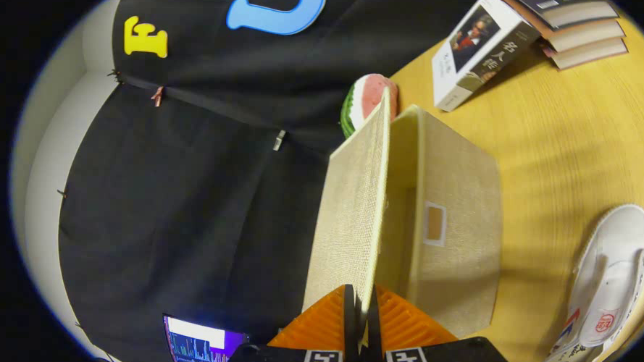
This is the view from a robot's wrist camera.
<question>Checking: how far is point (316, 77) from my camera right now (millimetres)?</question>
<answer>Around 818 mm</answer>
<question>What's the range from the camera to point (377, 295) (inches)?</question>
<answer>Around 4.5 in</answer>
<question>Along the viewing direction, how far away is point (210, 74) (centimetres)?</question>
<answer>Around 88.5 cm</answer>
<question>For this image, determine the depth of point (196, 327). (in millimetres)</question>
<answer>Around 694 mm</answer>
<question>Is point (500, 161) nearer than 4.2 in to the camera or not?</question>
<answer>Nope</answer>
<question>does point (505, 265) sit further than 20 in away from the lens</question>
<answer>Nope</answer>
